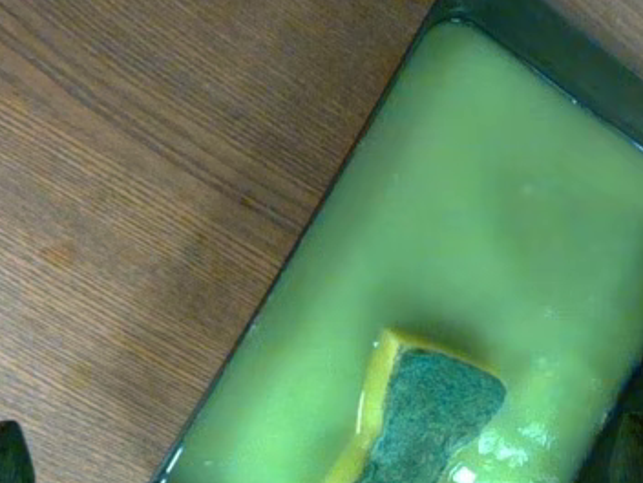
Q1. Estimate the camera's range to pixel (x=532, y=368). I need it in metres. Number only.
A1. 0.278

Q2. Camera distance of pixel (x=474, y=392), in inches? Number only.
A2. 9.8

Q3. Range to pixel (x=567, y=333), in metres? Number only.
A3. 0.281

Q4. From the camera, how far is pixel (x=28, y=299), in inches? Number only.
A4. 9.6

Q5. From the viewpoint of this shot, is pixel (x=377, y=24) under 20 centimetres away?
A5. No.

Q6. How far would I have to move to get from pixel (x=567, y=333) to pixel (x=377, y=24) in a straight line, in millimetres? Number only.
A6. 169

